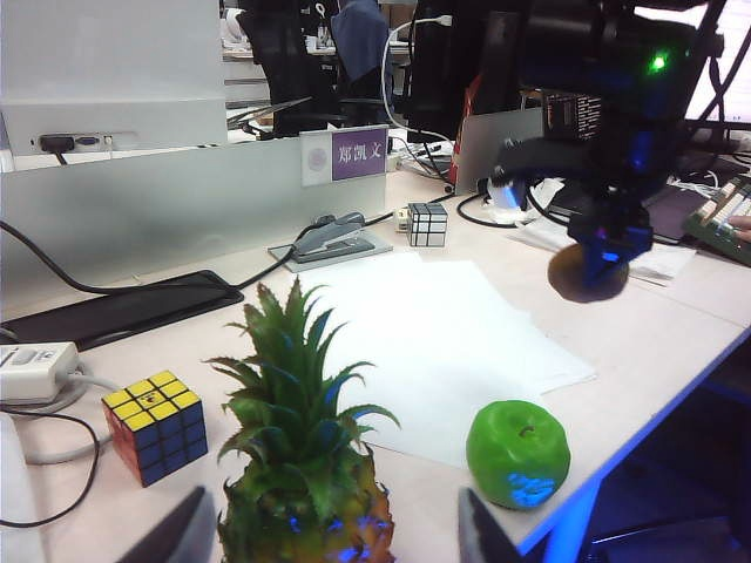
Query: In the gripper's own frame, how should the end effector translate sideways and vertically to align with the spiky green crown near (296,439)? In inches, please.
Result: 1.4 inches to the left and 4.7 inches down.
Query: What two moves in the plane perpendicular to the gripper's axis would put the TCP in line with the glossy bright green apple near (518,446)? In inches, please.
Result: 4.2 inches to the right and 8.8 inches down.
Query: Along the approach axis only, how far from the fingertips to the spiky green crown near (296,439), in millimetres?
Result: About 131 millimetres.
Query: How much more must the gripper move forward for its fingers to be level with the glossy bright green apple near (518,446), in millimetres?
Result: About 230 millimetres.
